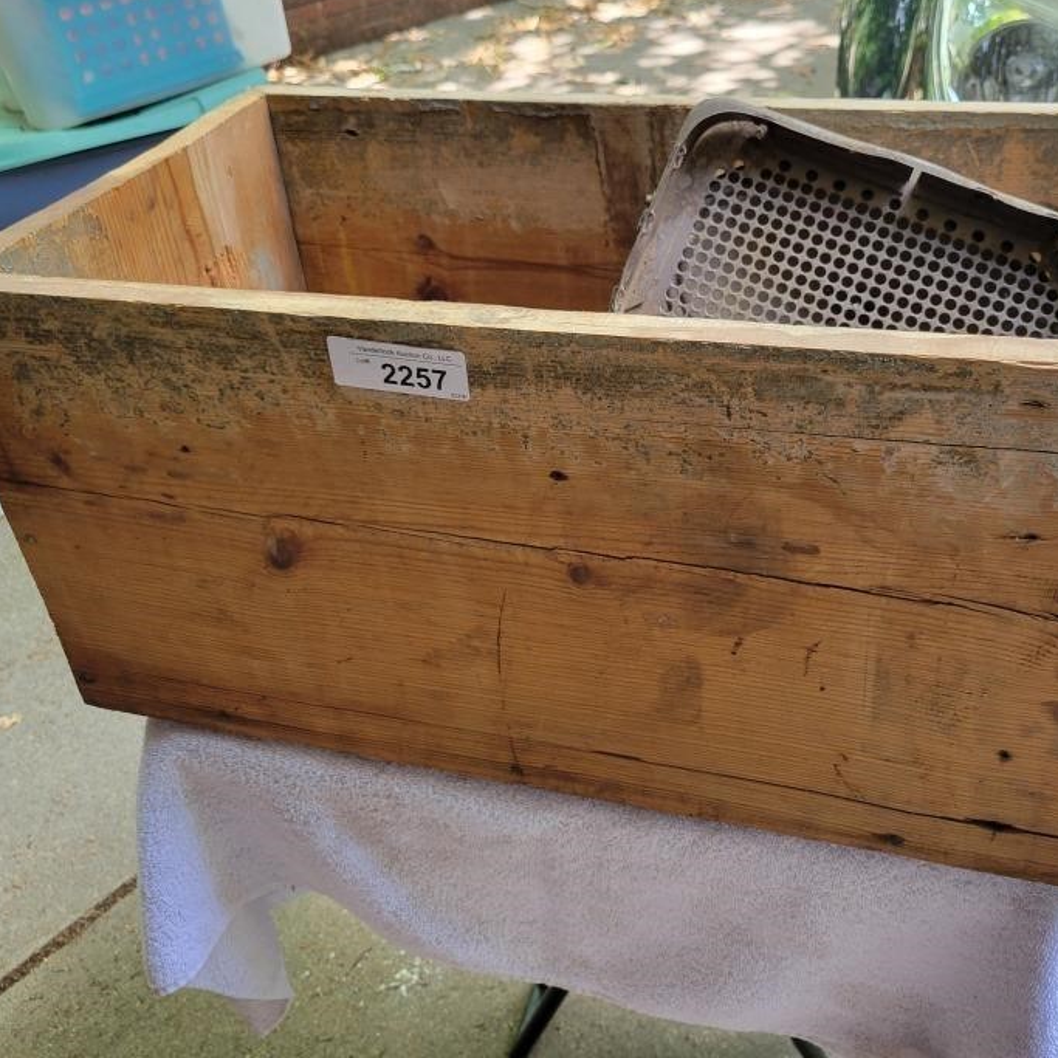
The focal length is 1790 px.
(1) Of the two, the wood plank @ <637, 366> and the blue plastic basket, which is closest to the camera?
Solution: The wood plank, it seems.
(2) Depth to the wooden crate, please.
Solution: 0.89 m.
